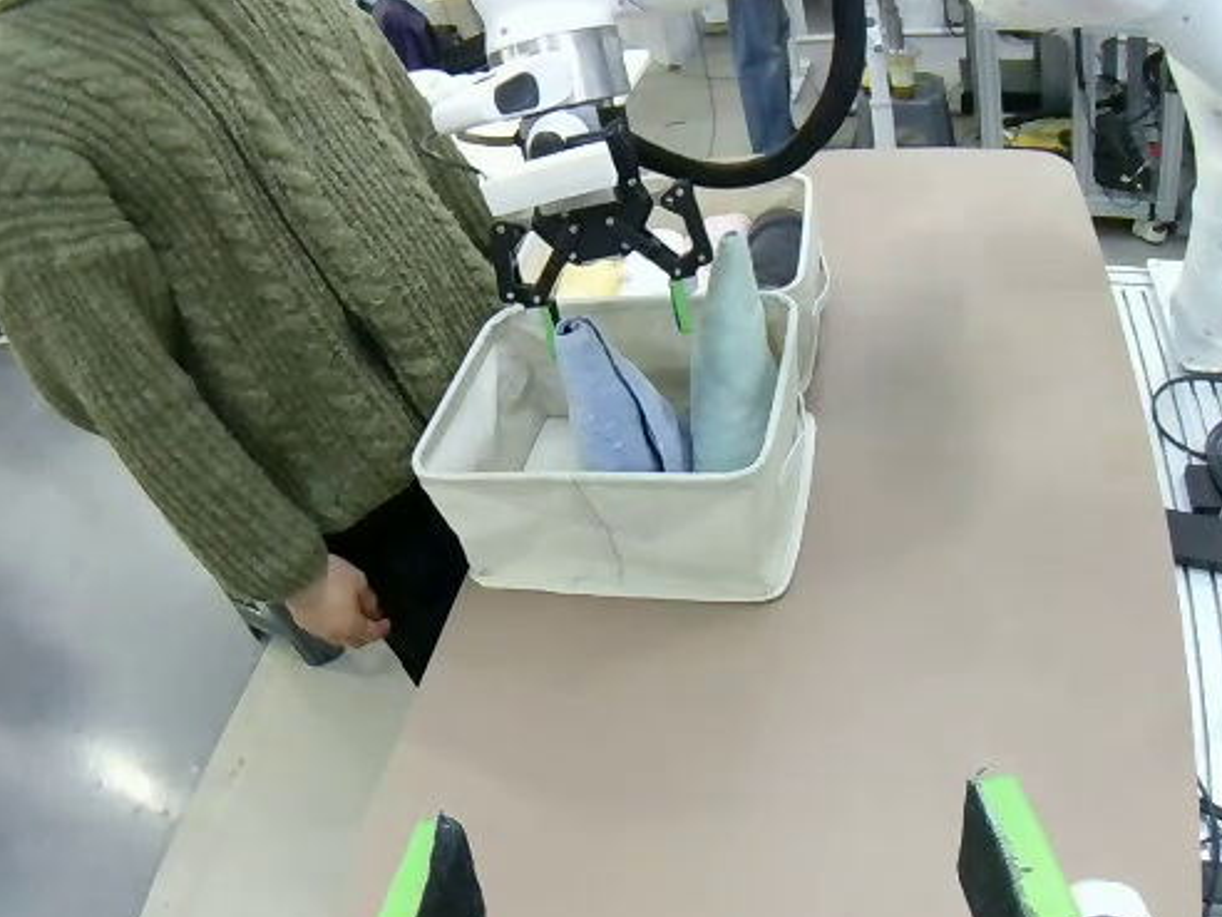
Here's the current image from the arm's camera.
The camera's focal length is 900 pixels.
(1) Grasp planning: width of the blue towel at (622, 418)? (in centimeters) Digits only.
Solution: 6.3
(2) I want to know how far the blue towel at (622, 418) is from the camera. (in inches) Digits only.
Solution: 25.0
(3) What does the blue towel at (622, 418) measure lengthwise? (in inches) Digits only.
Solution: 4.0
